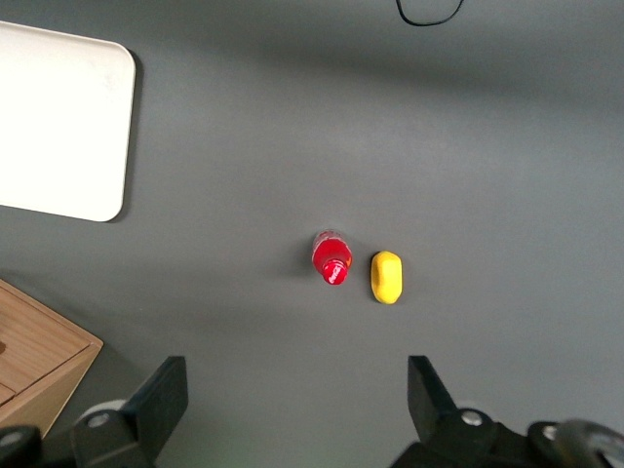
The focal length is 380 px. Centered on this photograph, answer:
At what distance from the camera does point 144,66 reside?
0.558 m

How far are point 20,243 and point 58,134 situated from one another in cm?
18.6

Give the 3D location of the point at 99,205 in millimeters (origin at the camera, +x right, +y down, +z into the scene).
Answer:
(-339, -45, 583)

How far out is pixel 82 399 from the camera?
0.631 meters

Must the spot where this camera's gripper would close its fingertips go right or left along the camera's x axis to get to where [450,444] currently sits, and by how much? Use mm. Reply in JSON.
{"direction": "right", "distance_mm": 40}

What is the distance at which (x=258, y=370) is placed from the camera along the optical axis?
628 mm

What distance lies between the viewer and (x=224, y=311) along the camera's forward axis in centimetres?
61.3

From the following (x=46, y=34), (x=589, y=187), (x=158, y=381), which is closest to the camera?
(x=158, y=381)

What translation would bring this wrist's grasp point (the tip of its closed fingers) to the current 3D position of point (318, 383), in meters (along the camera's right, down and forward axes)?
(0.012, 0.199, 0.479)

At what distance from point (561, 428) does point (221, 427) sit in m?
0.659

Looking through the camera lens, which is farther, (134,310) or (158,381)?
(134,310)

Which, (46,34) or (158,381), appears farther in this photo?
(46,34)

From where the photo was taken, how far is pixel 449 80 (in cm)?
56.9

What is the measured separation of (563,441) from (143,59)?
2.116 ft

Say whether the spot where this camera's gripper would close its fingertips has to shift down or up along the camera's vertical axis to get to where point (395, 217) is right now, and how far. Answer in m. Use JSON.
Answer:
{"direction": "up", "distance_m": 0.079}

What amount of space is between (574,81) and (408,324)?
459 mm

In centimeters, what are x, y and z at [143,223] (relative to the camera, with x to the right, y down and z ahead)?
(-27.3, -1.7, 59.1)

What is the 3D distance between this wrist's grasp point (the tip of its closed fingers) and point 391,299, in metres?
0.441

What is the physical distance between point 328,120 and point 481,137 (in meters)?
0.240

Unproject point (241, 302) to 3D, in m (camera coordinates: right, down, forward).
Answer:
(-0.123, 0.111, 0.612)

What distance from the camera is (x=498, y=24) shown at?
0.559 metres

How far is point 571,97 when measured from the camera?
57.6 cm

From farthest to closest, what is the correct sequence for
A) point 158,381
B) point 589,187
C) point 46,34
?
point 589,187 > point 46,34 > point 158,381

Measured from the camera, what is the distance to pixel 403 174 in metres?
0.587

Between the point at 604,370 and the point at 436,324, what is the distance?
308 mm

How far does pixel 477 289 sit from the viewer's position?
0.616 m
